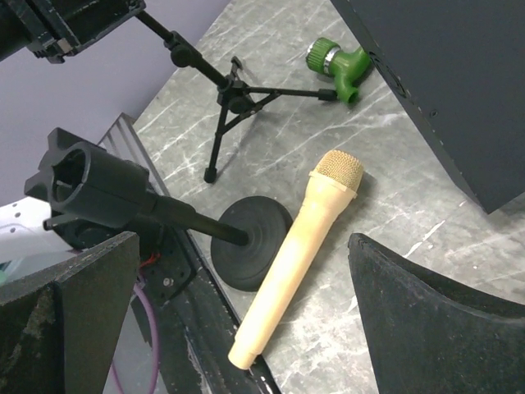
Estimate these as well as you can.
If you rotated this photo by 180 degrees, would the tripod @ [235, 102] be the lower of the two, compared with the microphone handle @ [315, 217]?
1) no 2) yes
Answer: 2) yes
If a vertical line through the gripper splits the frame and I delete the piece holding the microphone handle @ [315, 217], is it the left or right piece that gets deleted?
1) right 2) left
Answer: 1) right
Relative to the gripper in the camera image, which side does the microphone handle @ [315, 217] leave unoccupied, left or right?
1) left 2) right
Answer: 1) left
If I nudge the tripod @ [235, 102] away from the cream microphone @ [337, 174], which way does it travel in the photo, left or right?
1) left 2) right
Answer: 1) left
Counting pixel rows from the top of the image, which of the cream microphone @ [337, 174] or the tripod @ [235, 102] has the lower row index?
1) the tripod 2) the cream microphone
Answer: 1) the tripod
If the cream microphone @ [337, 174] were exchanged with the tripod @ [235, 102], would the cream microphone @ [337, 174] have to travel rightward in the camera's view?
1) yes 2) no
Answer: 2) no
